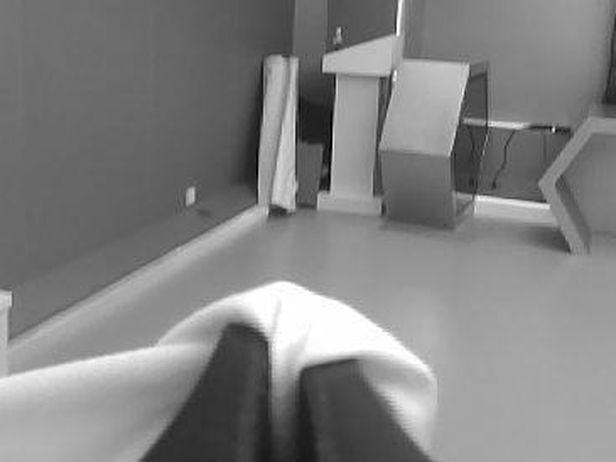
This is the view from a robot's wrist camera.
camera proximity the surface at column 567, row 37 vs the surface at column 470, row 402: The surface at column 470, row 402
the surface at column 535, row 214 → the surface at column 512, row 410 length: 9.7 feet
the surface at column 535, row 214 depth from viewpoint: 18.7 feet
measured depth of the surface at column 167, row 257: 14.5 feet
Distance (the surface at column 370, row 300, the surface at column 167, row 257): 3.8 feet
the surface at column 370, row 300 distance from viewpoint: 12.9 feet
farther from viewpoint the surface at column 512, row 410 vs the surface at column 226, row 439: The surface at column 512, row 410
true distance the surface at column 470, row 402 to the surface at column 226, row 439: 9.9 feet
